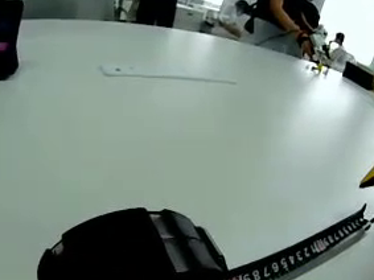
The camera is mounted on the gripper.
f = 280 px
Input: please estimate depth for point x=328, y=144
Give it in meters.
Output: About 0.481 meters.
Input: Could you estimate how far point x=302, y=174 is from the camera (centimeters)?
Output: About 35.2 centimeters.
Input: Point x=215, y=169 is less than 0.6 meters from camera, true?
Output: Yes.
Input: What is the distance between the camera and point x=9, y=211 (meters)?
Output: About 0.185 meters.
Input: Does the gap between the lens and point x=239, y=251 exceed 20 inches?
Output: No.
